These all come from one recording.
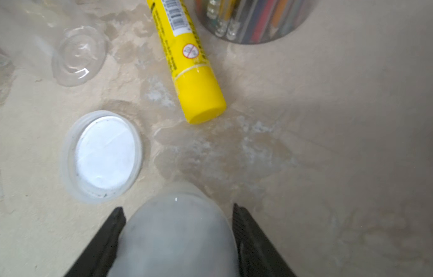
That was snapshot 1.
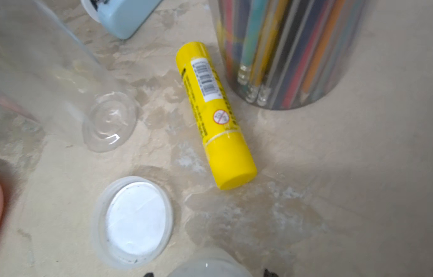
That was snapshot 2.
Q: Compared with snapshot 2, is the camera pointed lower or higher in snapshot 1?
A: lower
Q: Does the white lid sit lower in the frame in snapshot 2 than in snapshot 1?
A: yes
